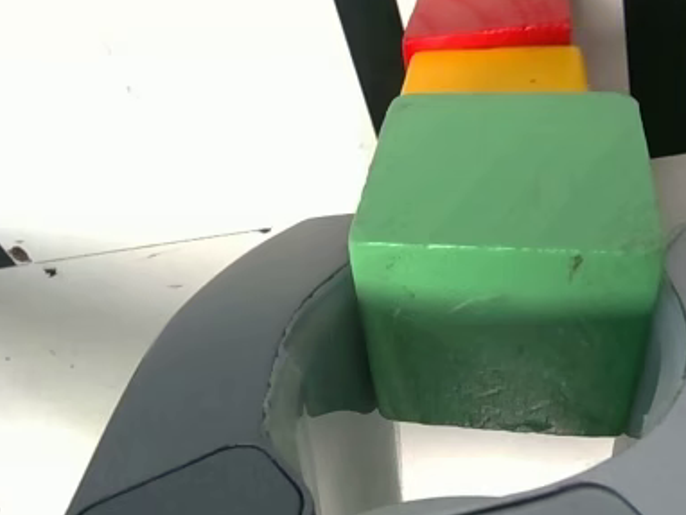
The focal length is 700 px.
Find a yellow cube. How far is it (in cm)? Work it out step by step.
Position in the image: (523, 69)
Endpoints: (408, 71), (584, 69)
Apparent size = √((584 - 408)² + (71 - 69)²) = 176 px
True size ≈ 3.9 cm
Depth = focal length × true size / apparent size = 700 × 3.9 / 176 = 15.5 cm
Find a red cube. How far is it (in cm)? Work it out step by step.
Position in the image: (512, 11)
Endpoints: (405, 27), (569, 7)
Apparent size = √((569 - 405)² + (27 - 7)²) = 165 px
True size ≈ 4.0 cm
Depth = focal length × true size / apparent size = 700 × 4.0 / 165 = 17.0 cm
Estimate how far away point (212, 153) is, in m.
0.244
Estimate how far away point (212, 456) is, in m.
0.075
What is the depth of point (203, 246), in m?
0.272
